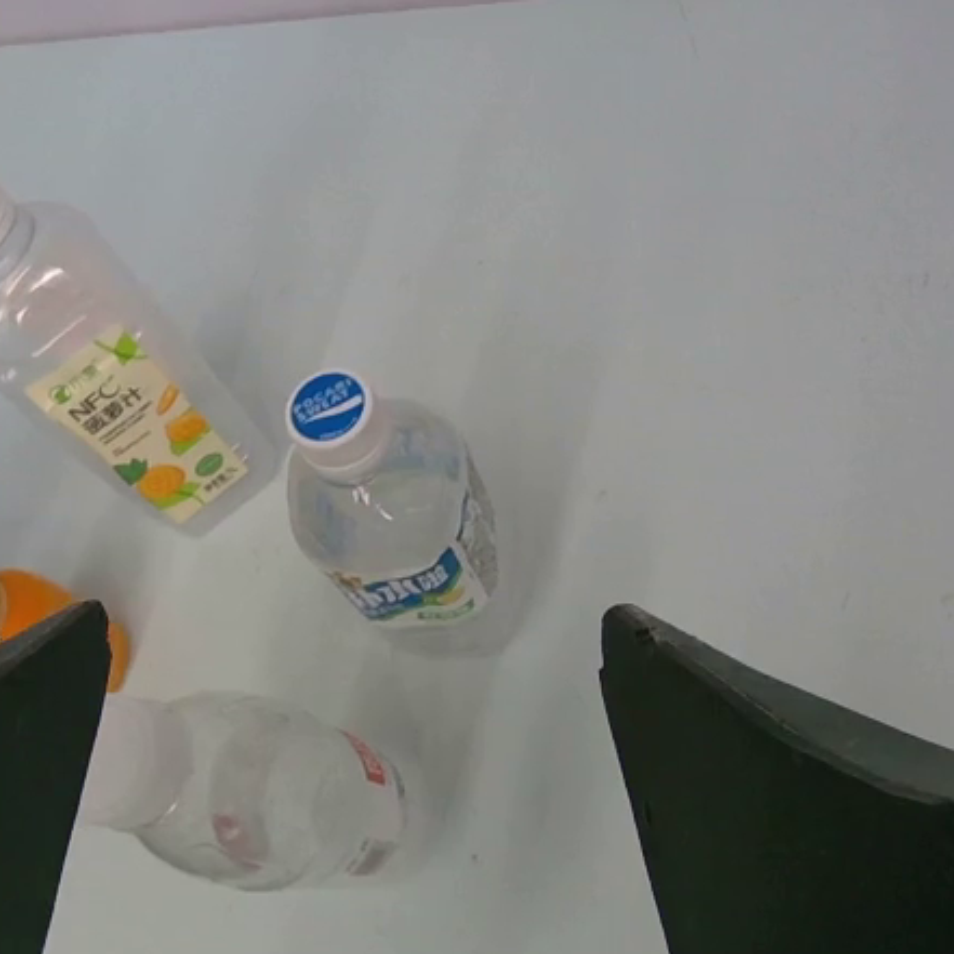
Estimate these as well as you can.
Question: If the small white cap at <139, 766> and the large bottle at <61, 329> were towed in a line straight toward the camera, would the small white cap at <139, 766> be in front?
A: yes B: no
Answer: A: yes

Question: Would the horizontal pixel coordinate of the centre be smaller than that of the small white cap at <139, 766>?
A: yes B: no
Answer: B: no

Question: Suppose a half-photo thumbnail must include the small white cap at <139, 766>. Which half, left or right, should it show?
A: left B: right
Answer: A: left

